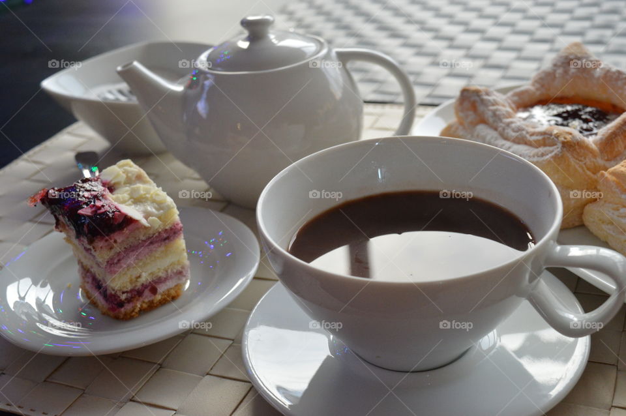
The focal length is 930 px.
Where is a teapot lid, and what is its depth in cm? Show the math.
Position in the image: (261, 48)
Opposite edges: (199, 59), (322, 40)
Span in the image = sqrt((322 - 199)^2 + (59 - 40)^2) = 124 px
Actual span: about 7.8 cm
Depth = focal length * actual span / span in the image = 930 * 7.8 / 124 = 58.5 cm
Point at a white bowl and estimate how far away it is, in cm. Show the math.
Position in the image: (115, 95)
Opposite edges: (68, 111), (209, 45)
Span in the image = sqrt((209 - 68)^2 + (111 - 45)^2) = 156 px
Actual span: about 12.0 cm
Depth = focal length * actual span / span in the image = 930 * 12.0 / 156 = 71.5 cm
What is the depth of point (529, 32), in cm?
78.8
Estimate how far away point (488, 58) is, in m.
0.748
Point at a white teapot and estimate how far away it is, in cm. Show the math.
Position in the image: (261, 104)
Opposite edges: (151, 122), (409, 81)
Span in the image = sqrt((409 - 151)^2 + (122 - 81)^2) = 261 px
Actual span: about 16.4 cm
Depth = focal length * actual span / span in the image = 930 * 16.4 / 261 = 58.4 cm
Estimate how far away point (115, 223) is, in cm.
51.7
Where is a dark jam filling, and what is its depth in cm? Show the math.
Position in the image: (569, 116)
Opposite edges: (517, 112), (615, 118)
Span in the image = sqrt((615 - 517)^2 + (118 - 112)^2) = 98 px
Actual span: about 6.3 cm
Depth = focal length * actual span / span in the image = 930 * 6.3 / 98 = 59.8 cm
